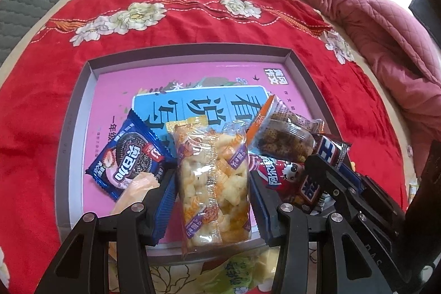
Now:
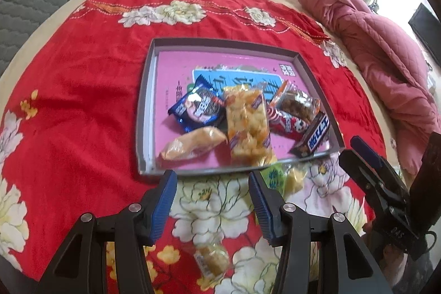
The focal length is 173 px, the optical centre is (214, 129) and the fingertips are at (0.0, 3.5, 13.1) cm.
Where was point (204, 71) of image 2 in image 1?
[149, 96]
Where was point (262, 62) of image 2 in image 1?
[237, 69]
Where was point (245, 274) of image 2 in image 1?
out of view
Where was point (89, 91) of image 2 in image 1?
[24, 138]
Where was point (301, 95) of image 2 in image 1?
[293, 121]
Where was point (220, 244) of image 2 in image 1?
out of view
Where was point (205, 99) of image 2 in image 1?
[132, 151]
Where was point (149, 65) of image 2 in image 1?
[81, 97]
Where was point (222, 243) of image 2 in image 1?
out of view
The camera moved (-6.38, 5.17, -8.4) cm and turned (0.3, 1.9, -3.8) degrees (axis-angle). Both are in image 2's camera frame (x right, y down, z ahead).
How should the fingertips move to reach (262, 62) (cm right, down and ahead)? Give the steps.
In image 1: (237, 69)
Lens distortion: too large to triangulate
Depth ≈ 31.4 cm
Right of the camera ≈ 9.4 cm
Down from the camera ≈ -13.1 cm
From the fingertips = (right, down, depth) - fingertips = (9.4, -13.1, 31.4) - (0.0, 3.5, 13.1) = (9.4, -16.6, 18.3) cm
Between the fingers? no
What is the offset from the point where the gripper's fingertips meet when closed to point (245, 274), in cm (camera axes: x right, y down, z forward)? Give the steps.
In image 1: out of view, so can't triangulate
Depth ≈ 14.4 cm
Right of the camera ≈ 3.6 cm
Down from the camera ≈ 16.7 cm
From the fingertips = (right, down, depth) - fingertips = (3.6, 16.7, 14.4) - (0.0, 3.5, 13.1) = (3.6, 13.2, 1.3) cm
Between the fingers? no
